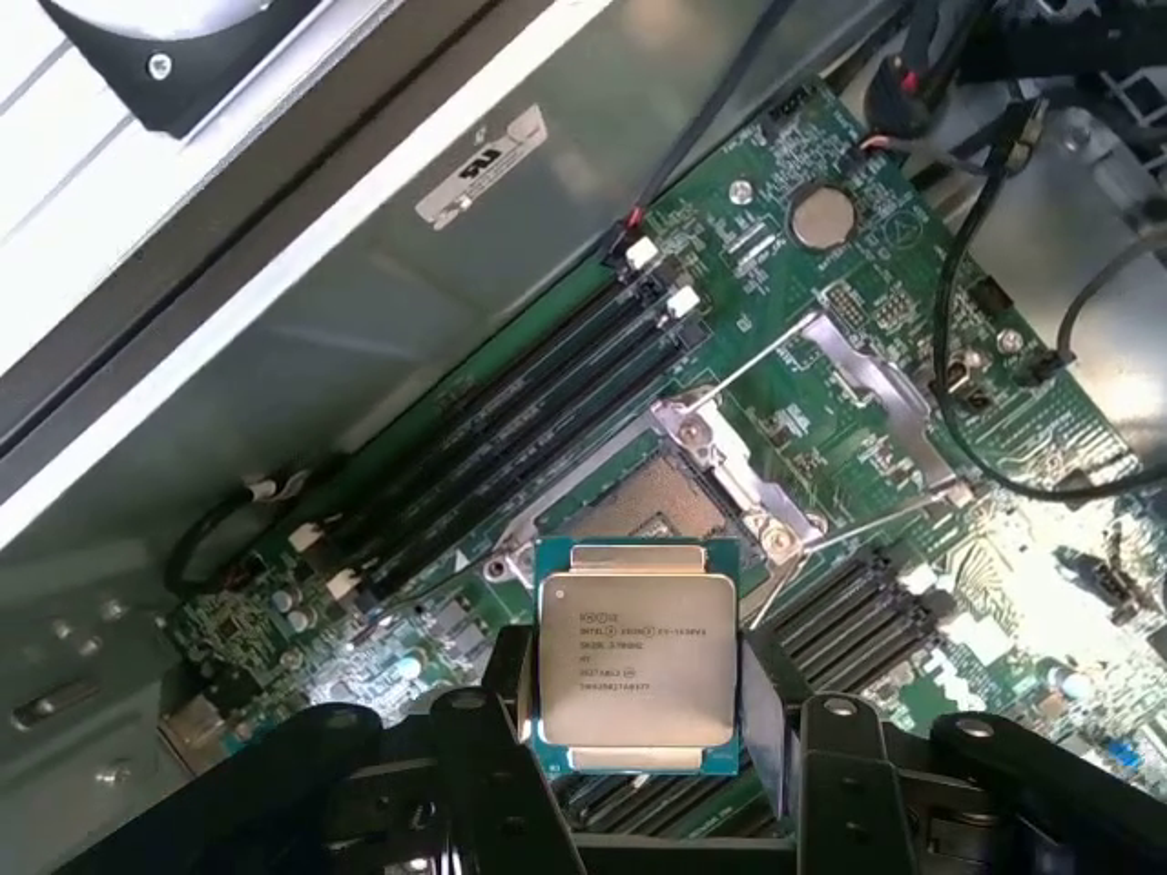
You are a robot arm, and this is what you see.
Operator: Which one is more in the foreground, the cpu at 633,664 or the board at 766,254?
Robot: The cpu
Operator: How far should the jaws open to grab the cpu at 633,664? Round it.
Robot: About 4 cm
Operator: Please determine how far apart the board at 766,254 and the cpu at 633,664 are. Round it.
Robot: About 16 cm
